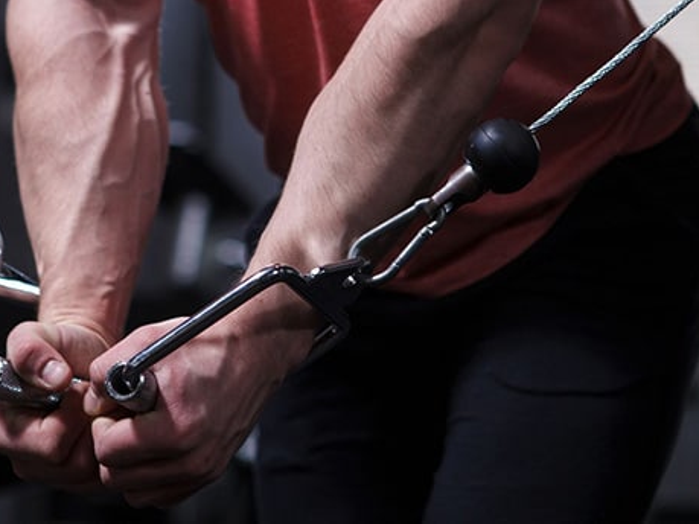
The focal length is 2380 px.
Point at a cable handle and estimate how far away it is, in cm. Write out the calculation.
Location: (346, 277)
Opposite edges: (111, 396), (538, 146)
Apparent size = sqrt((538 - 111)^2 + (396 - 146)^2) = 495 px
True size: about 37.0 cm
Depth = focal length * true size / apparent size = 2380 * 37.0 / 495 = 177.9 cm
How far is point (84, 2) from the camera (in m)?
2.10
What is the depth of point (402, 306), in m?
2.12
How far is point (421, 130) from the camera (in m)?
1.84
